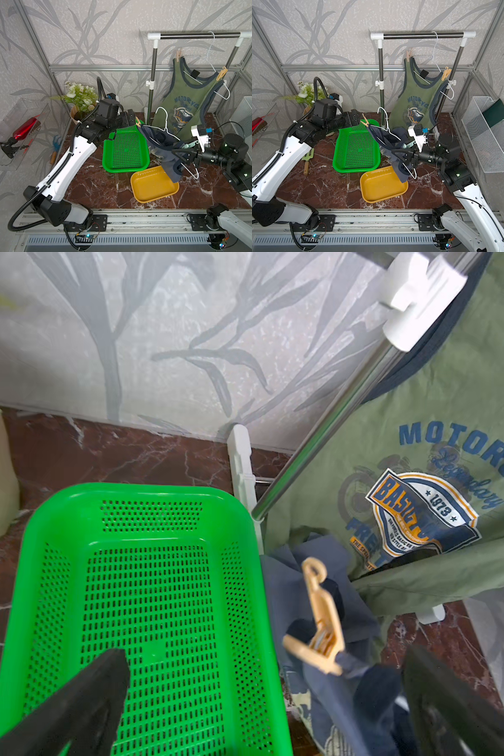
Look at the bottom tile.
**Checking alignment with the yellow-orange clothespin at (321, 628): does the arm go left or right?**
right

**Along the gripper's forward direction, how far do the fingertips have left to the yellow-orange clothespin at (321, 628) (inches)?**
2.1 inches

